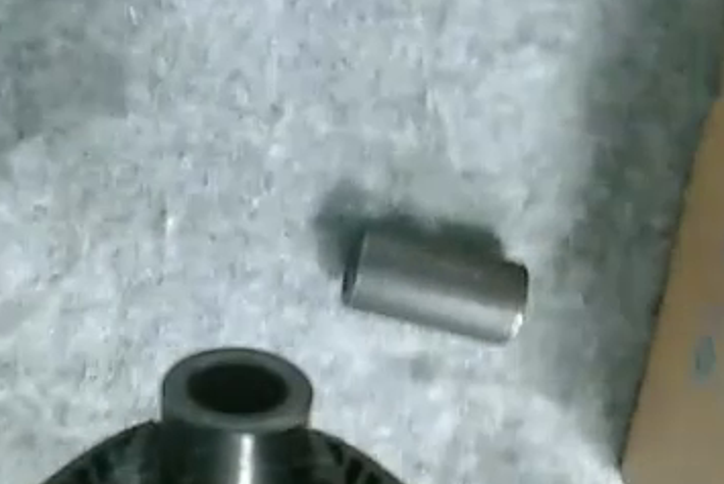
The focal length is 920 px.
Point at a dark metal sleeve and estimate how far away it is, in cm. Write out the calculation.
Position in the image: (402, 276)
Opposite edges: (347, 261), (526, 305)
Span in pixels = sqrt((526 - 347)^2 + (305 - 261)^2) = 184 px
Physical span: about 3.6 cm
Distance = focal length * physical span / span in pixels = 920 * 3.6 / 184 = 18.0 cm
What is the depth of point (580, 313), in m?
0.195
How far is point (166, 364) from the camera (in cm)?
19.8
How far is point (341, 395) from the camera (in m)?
0.199
